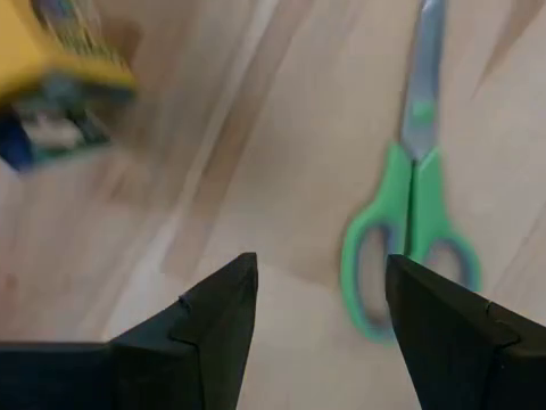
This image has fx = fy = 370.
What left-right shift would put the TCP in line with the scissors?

Right 1.9 in

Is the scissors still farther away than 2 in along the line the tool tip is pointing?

Yes

